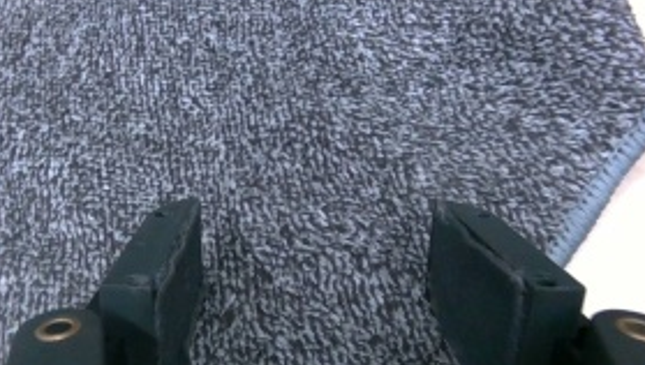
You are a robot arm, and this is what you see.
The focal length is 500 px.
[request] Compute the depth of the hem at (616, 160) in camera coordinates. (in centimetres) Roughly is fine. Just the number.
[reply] 11
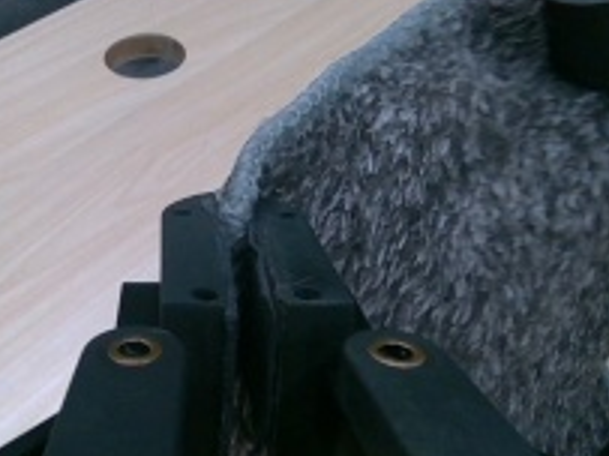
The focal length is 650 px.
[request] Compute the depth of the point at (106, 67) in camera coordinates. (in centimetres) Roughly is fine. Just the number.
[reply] 38
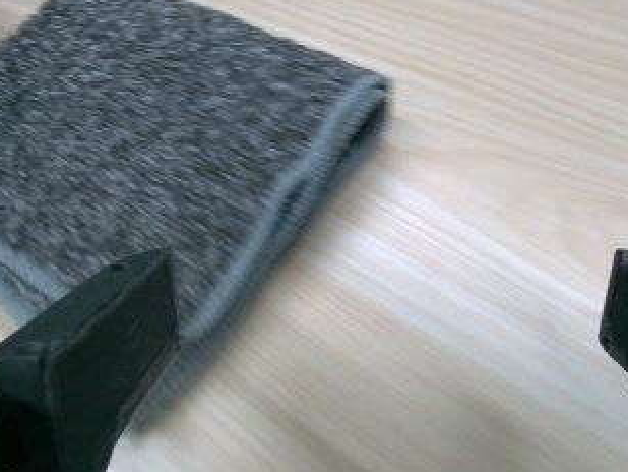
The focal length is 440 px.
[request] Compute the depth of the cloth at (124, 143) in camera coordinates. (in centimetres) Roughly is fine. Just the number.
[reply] 15
